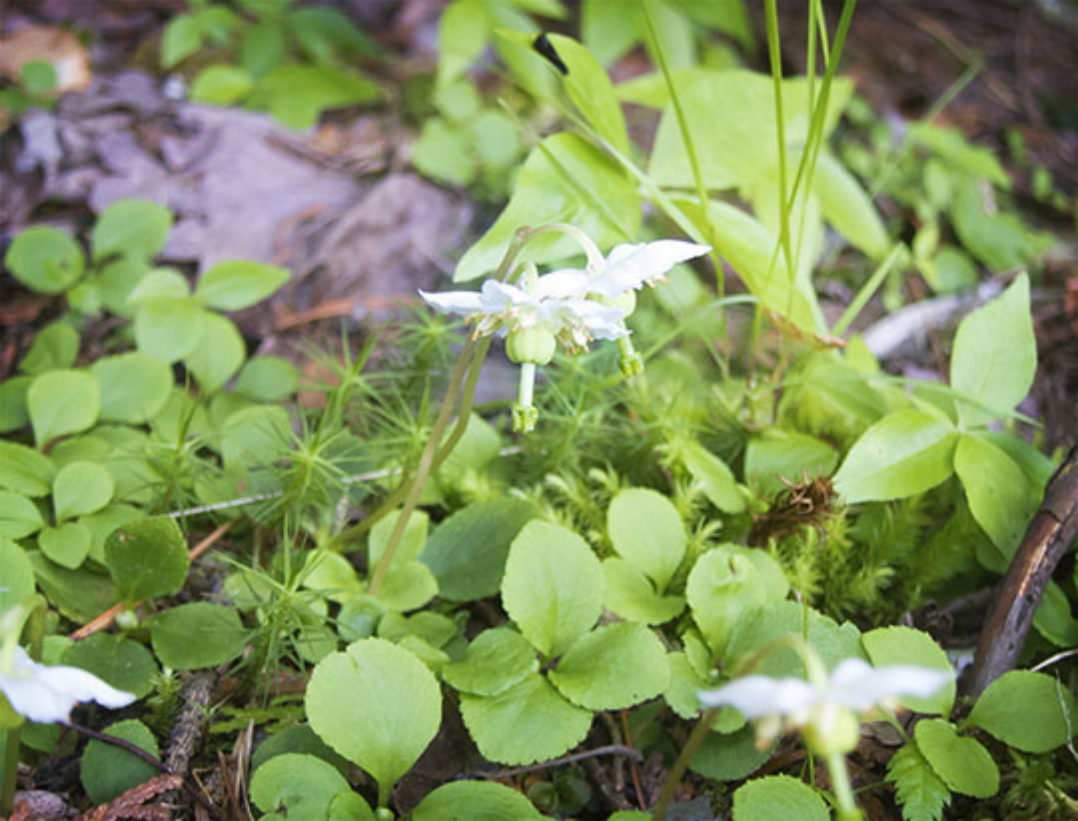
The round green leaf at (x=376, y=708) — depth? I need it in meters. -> About 0.127 meters
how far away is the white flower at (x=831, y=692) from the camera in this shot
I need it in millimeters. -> About 96 millimeters
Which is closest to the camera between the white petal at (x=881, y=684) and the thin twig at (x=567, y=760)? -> The white petal
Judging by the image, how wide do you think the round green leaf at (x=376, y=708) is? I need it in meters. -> About 0.013 meters
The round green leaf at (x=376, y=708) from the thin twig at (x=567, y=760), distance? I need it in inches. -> About 0.8 inches
